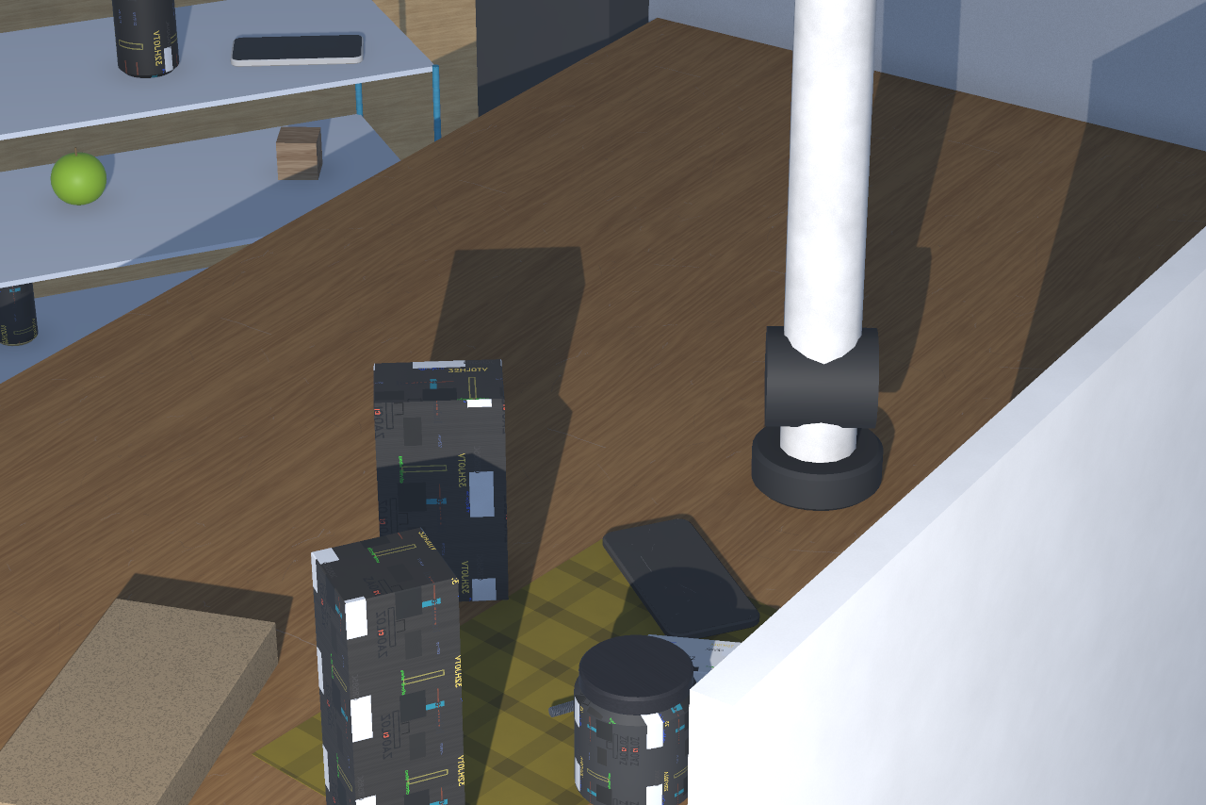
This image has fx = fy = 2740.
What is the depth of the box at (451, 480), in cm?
207.6
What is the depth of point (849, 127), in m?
2.138
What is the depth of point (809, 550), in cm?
220.8
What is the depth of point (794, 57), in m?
2.137
